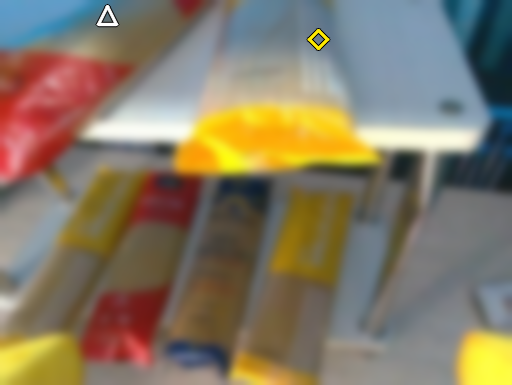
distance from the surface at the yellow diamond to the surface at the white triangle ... 0.14m.
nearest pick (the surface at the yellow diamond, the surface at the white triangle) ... The surface at the yellow diamond.
